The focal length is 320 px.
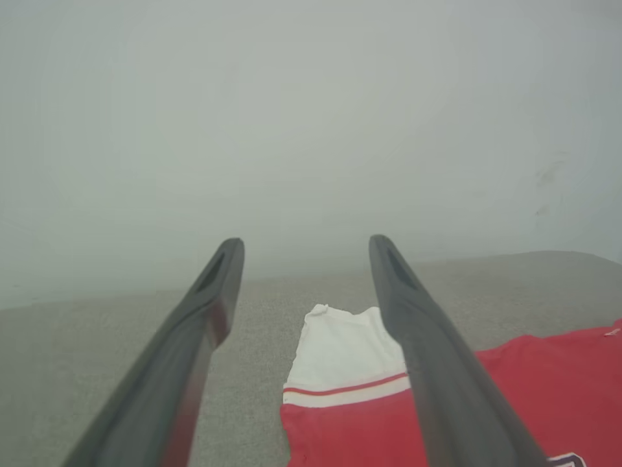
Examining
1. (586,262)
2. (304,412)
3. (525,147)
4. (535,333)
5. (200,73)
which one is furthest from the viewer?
(525,147)

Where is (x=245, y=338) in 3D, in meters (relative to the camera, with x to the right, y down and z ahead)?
(-0.069, 0.112, 0.347)

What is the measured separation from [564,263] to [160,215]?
28.15 inches

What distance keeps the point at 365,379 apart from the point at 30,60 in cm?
59.7

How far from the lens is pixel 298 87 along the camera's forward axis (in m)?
0.52

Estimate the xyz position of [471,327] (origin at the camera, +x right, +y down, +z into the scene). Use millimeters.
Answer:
(189, 110, 370)

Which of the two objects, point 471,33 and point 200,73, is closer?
point 200,73

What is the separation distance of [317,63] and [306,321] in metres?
0.41

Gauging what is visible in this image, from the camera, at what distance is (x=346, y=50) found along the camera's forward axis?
1.693ft

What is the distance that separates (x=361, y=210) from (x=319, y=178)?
0.373 feet

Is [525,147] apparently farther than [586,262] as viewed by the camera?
Yes

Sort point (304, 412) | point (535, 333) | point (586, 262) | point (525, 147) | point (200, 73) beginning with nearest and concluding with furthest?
point (304, 412) < point (535, 333) < point (200, 73) < point (586, 262) < point (525, 147)

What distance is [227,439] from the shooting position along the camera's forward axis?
0.24 metres

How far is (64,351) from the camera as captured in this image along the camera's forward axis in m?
0.33

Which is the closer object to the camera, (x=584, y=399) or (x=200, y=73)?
(x=584, y=399)

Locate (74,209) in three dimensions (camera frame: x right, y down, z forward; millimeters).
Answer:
(-385, -40, 519)

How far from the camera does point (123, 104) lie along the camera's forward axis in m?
0.47

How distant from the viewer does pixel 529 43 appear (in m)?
0.58

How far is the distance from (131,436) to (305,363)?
27.4cm

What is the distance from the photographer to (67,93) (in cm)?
45.4

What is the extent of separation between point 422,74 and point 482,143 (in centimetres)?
20.6

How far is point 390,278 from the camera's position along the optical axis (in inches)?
3.29

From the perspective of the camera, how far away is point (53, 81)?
44.4 centimetres
